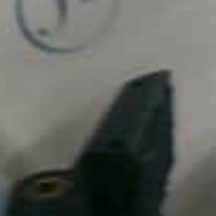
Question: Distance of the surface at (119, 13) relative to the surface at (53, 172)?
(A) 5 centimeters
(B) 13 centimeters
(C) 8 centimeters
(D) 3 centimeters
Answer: (C)

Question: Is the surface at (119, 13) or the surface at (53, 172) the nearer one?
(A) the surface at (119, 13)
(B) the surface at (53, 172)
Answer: (B)

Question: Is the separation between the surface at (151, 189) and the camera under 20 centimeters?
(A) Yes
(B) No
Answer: (A)

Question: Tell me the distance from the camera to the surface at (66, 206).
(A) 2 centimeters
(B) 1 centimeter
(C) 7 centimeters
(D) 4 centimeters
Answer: (C)

